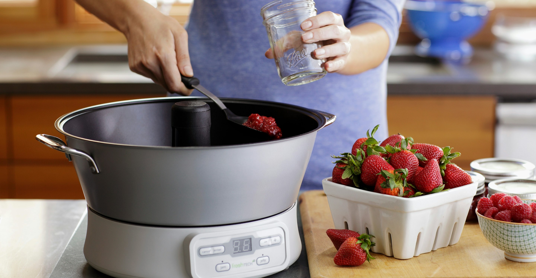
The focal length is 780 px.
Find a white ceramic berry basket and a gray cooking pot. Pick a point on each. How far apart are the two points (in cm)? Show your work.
White ceramic berry basket: pixel (401, 218), depth ≈ 86.9 cm
Gray cooking pot: pixel (186, 171), depth ≈ 79.2 cm
Difference across the image ≈ 23.7 cm
Depth difference = 86.9 − 79.2 = 7.7 cm
Distance = √(difference across the image² + depth difference²) = √(23.7² + 7.7²) = 24.9 cm
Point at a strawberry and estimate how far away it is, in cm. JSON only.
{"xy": [403, 157], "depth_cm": 89.0}
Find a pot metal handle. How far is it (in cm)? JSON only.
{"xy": [66, 149], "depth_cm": 79.3}
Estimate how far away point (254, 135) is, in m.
0.97
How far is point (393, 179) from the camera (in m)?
0.86
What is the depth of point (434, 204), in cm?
87.6
